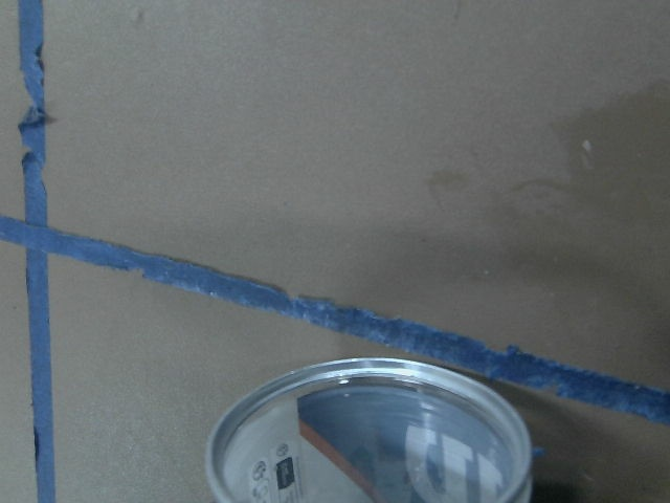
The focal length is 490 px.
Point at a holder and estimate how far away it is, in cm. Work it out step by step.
Position in the image: (366, 452)
Edge pixels: (213, 430), (527, 430)
Size in the image = 527 − 213 = 314 px
Real size ≈ 9.0 cm
Distance from the camera = focal length × real size ÷ size in the image = 490 × 9.0 ÷ 314 = 14.0 cm
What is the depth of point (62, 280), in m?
0.183
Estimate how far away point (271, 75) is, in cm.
14.2
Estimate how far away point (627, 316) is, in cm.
13.1
